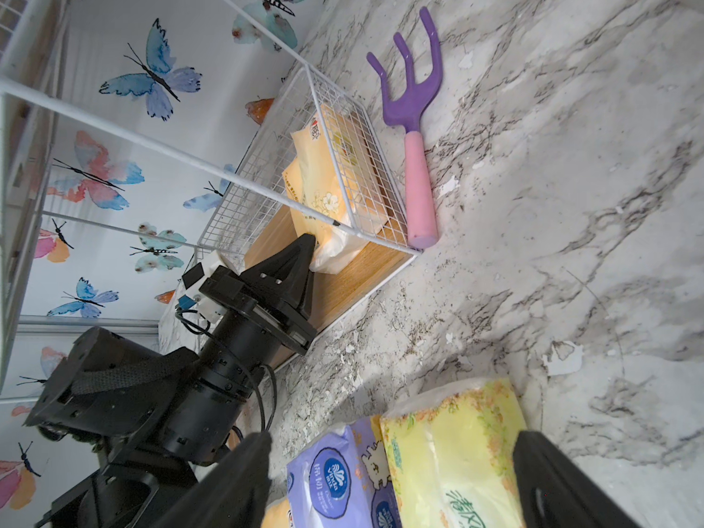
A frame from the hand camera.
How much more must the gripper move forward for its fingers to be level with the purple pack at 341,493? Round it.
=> 7 cm
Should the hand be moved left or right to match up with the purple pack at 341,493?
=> Left
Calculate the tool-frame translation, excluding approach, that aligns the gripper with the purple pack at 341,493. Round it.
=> Left 3 cm, then down 14 cm
